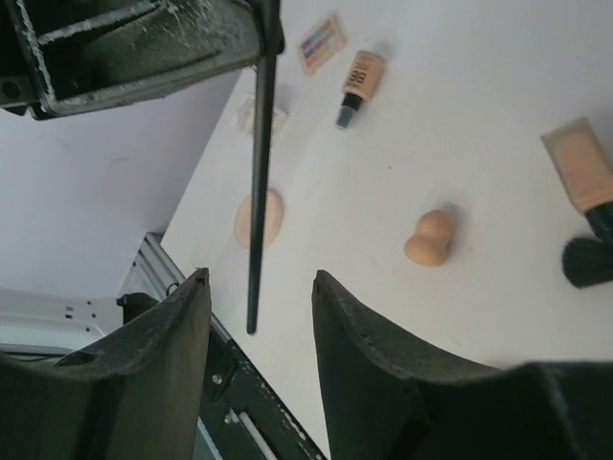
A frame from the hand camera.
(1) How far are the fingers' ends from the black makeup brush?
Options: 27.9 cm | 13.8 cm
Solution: 27.9 cm
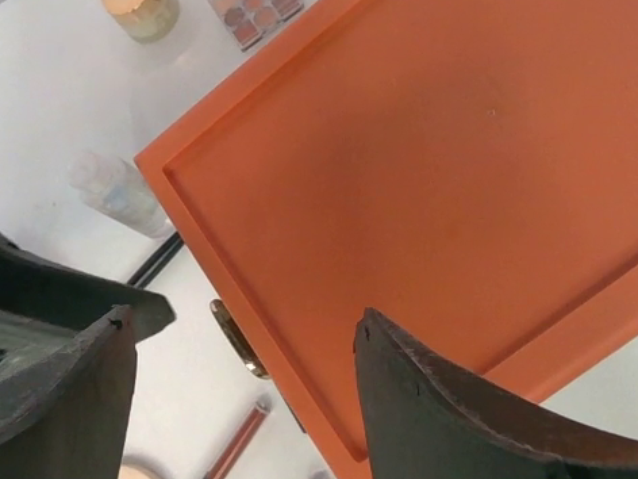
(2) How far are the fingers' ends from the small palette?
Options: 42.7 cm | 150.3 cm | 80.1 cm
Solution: 42.7 cm
